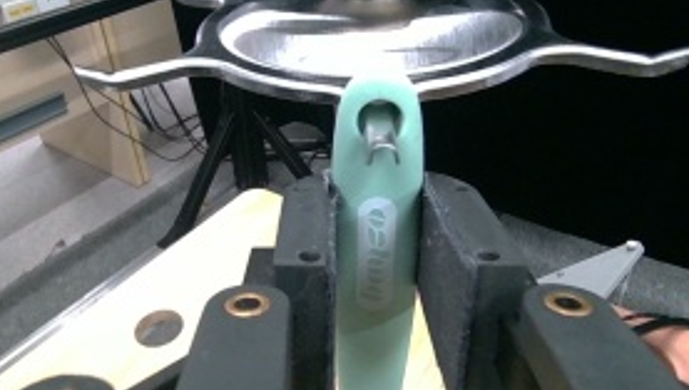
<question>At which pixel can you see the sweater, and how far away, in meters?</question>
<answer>I can't find the sweater in this picture.</answer>
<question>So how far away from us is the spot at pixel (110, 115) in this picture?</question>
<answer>1.67 m.</answer>
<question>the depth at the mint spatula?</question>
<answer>0.12 m.</answer>
